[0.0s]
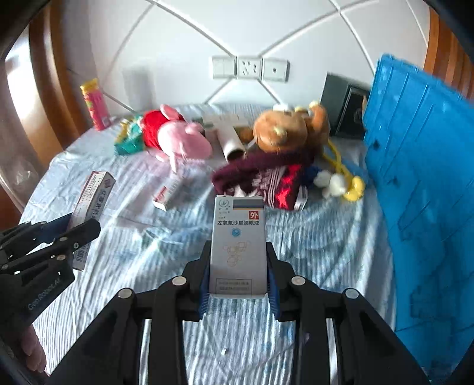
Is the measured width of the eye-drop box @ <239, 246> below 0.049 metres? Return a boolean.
True
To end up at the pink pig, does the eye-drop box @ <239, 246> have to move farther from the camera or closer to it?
Farther.
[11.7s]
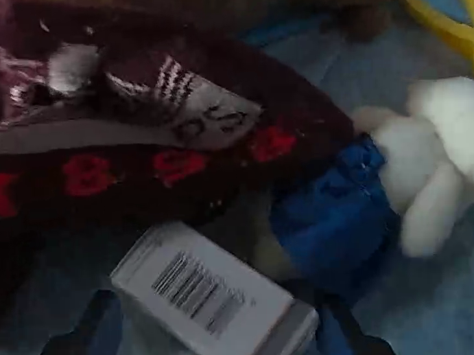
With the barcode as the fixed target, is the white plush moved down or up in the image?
Down.
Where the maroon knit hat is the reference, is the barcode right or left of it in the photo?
Right.
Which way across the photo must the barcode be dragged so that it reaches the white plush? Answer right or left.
Right.
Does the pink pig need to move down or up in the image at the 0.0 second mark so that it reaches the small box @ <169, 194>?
Down.
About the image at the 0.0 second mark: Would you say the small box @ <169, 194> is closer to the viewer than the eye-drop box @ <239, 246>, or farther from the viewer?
Farther.
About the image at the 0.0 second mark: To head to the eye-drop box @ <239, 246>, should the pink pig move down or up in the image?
Down.
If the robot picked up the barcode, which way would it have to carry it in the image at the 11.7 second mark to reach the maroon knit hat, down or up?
Up.
